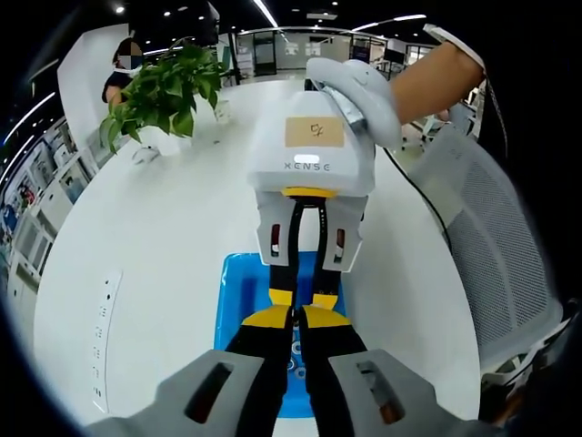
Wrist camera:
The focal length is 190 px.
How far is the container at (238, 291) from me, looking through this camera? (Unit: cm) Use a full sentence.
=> Looking through the camera, the container at (238, 291) is about 21.0 centimeters away.
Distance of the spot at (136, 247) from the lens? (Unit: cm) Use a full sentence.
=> The distance from the camera to the spot at (136, 247) is 26.4 centimeters.
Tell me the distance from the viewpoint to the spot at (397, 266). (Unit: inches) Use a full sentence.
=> The camera sees the spot at (397, 266) at a depth of 9.4 inches.
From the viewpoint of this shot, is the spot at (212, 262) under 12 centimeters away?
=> No.
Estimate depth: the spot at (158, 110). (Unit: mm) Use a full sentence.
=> The range from the camera to the spot at (158, 110) is 308 millimeters.
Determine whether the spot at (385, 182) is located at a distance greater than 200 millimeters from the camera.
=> Yes.
